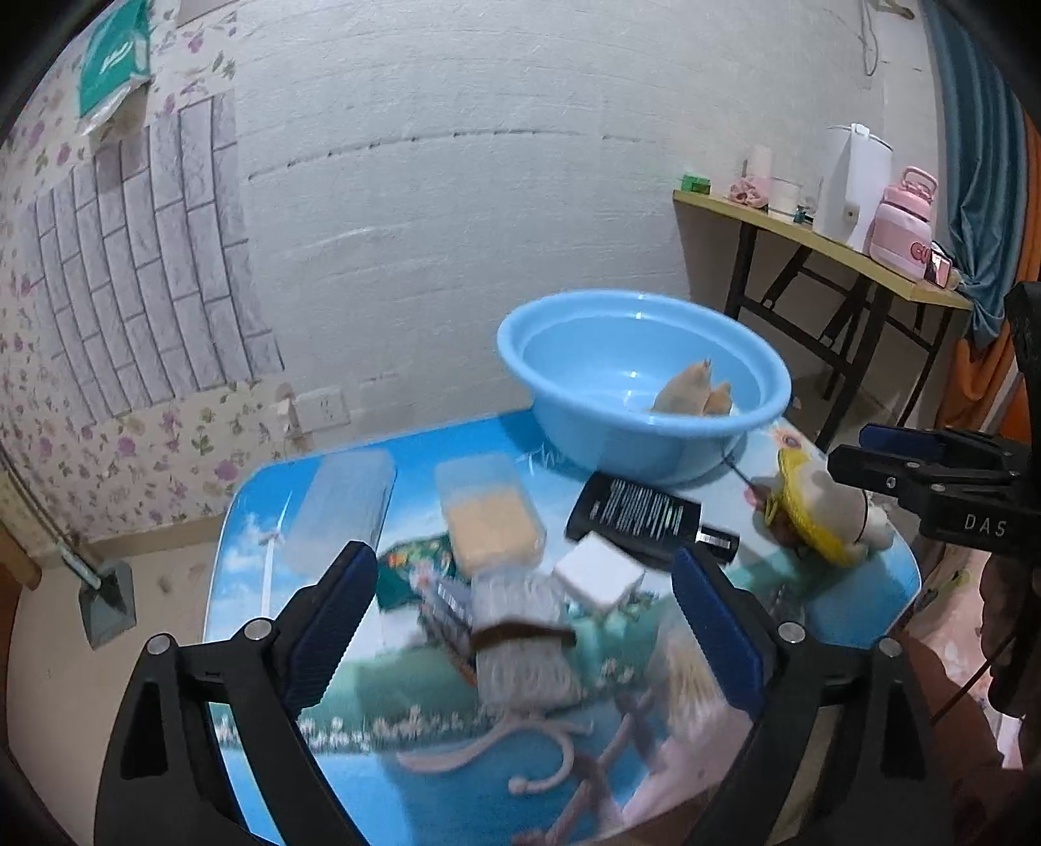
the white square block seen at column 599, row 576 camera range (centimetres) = 22.3
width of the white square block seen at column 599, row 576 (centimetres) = 4.0
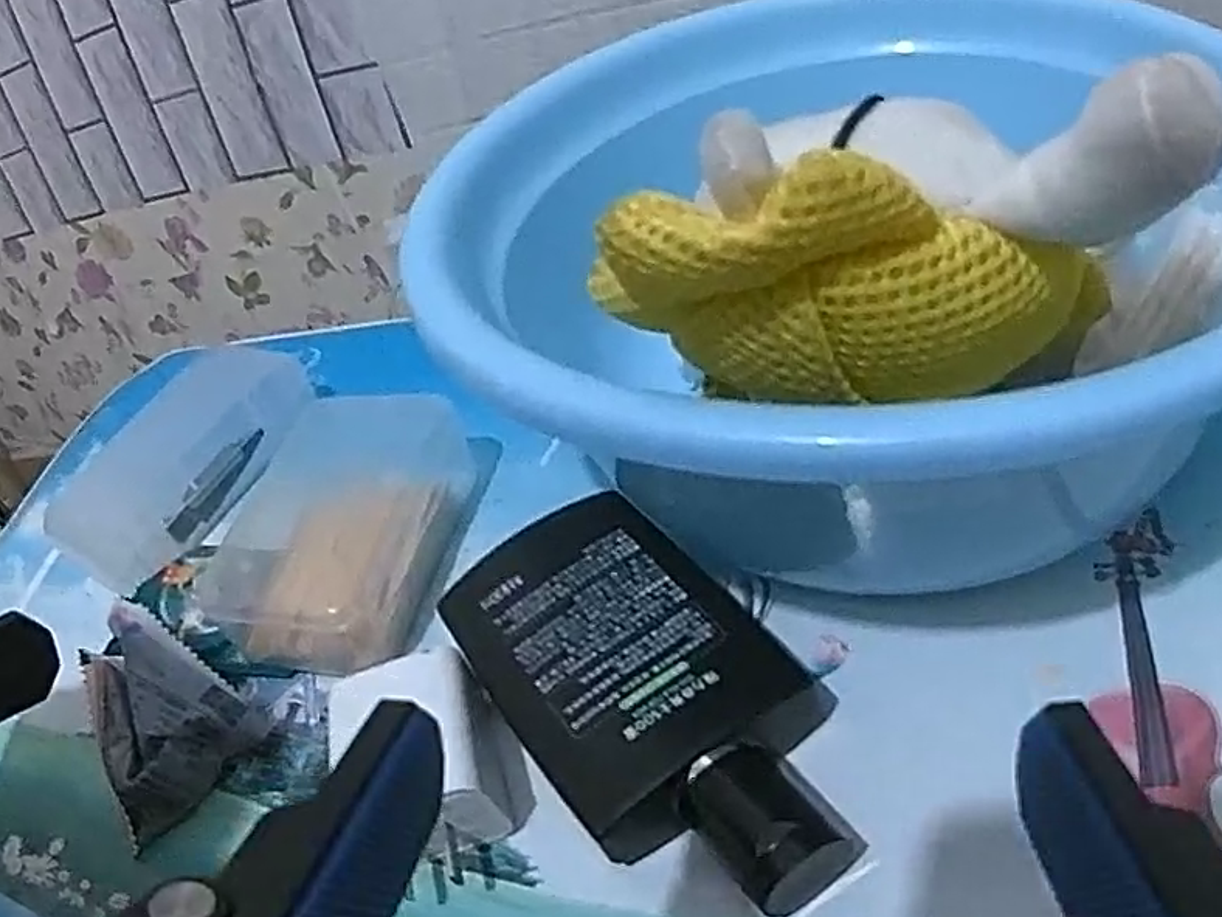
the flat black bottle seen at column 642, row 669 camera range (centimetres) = 21.0
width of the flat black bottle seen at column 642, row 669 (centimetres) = 6.0
